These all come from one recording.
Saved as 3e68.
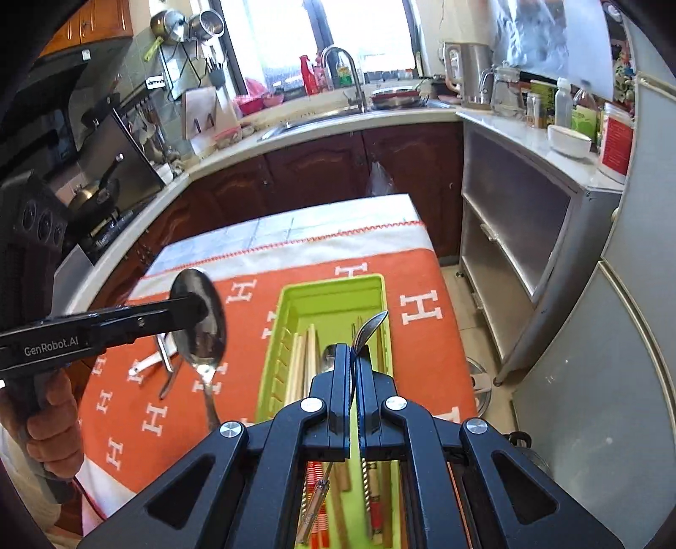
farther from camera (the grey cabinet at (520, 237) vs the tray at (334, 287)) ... The grey cabinet
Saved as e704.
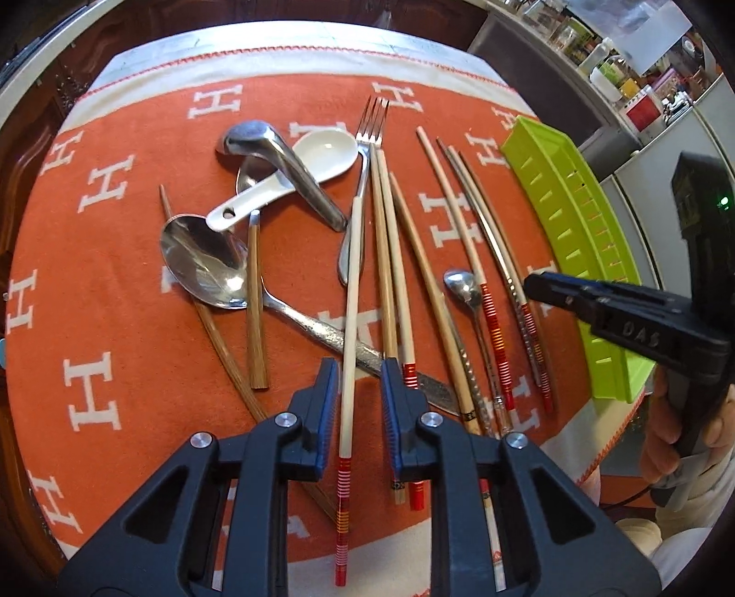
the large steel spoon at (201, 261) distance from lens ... 4.9 inches
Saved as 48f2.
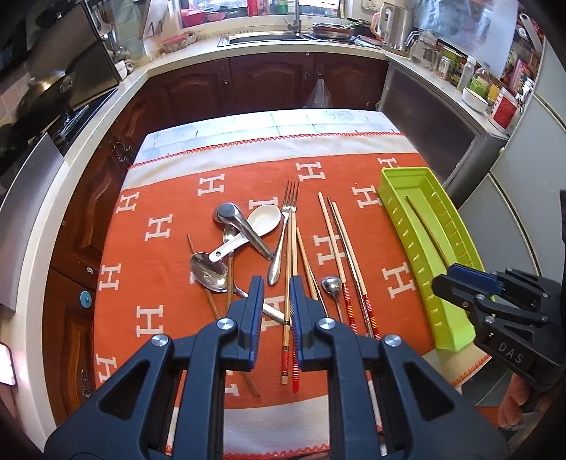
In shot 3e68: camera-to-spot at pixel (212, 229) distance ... 40.9 inches
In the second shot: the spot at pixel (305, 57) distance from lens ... 9.0 inches
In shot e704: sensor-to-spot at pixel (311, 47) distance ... 9.4 inches
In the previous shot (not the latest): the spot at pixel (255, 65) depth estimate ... 8.1 inches
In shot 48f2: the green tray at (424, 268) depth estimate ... 9.3 inches
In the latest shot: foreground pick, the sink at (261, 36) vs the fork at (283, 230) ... The fork
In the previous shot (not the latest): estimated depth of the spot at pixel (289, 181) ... 6.1 inches
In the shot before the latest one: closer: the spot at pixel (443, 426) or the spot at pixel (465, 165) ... The spot at pixel (443, 426)
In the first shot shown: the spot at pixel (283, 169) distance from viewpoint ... 34.9 inches
